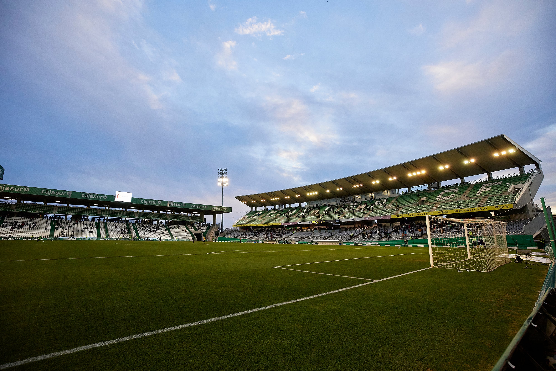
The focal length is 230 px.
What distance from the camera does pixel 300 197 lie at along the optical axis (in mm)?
55094

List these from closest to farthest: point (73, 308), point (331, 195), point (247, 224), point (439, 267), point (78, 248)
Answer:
point (73, 308)
point (439, 267)
point (78, 248)
point (331, 195)
point (247, 224)

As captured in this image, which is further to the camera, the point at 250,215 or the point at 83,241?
the point at 250,215

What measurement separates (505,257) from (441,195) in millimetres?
25918

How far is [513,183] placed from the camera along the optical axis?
28.1 meters

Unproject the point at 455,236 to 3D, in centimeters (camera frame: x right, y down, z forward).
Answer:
(1849, 529, 2439)

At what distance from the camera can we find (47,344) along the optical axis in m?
2.84

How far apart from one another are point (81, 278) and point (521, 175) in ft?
139

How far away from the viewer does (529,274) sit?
818cm

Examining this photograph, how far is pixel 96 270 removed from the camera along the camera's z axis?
8523 mm

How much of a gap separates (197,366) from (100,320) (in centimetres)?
238

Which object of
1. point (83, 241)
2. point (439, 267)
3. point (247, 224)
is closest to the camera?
point (439, 267)

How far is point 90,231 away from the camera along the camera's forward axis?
45844 millimetres

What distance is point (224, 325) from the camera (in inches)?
137

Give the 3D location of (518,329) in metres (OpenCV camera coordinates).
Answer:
(3.59, 2.15, 3.48)

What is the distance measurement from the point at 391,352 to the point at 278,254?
14.6 m

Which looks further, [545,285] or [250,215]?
[250,215]

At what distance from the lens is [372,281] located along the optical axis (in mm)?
6793

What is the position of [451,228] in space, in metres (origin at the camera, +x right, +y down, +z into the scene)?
(18.68, 4.64, 25.17)

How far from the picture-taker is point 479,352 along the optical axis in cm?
281

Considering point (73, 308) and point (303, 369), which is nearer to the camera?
point (303, 369)

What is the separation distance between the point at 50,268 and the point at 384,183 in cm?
4277

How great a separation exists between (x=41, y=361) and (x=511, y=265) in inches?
608
